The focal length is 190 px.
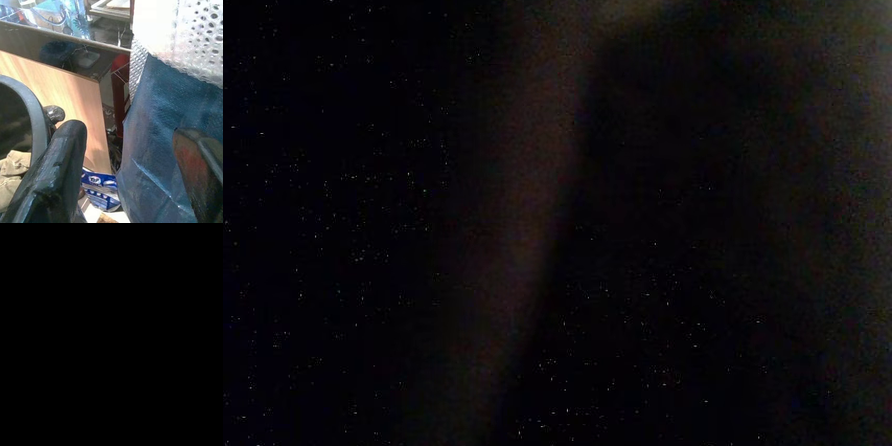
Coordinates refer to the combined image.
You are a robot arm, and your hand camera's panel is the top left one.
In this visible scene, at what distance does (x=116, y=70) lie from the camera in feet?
1.272

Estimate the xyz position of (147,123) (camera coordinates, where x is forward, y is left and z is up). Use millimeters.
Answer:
(289, -55, -19)

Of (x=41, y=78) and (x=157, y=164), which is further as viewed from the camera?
(x=41, y=78)

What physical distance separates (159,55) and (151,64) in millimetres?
29

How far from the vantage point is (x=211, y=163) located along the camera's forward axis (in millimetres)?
65

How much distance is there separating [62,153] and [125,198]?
506 mm

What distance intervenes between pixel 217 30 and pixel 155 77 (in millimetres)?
93

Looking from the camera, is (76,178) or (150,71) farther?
(150,71)

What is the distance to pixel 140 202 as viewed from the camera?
0.415m

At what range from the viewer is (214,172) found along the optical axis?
0.204ft

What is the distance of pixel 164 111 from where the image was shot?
0.794 ft

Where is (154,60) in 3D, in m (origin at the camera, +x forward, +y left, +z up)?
(0.205, -0.047, 0.056)

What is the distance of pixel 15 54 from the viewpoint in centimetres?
53.8

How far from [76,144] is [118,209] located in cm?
86.9

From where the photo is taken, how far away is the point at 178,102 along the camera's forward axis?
0.214 meters

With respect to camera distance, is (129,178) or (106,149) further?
(106,149)

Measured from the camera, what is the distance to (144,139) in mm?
311

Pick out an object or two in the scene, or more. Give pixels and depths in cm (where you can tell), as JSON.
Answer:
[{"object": "red post", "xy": [119, 92]}, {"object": "blue package", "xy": [98, 183], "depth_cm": 75.8}, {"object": "wooden floor", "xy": [70, 92], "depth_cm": 54.0}]
